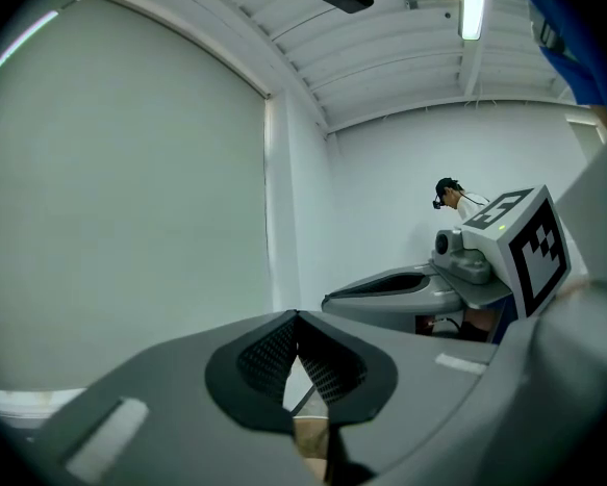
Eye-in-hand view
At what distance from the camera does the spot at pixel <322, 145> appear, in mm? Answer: 1787 mm from the camera.
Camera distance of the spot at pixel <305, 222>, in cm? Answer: It's about 115.3 cm away.
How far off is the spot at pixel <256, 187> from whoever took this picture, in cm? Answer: 103.2 cm from the camera.
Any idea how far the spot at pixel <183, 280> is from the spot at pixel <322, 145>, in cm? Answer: Roughly 201.5 cm.
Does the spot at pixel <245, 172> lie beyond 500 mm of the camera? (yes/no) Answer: yes
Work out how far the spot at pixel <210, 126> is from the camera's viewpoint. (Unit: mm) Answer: It's about 697 mm away.
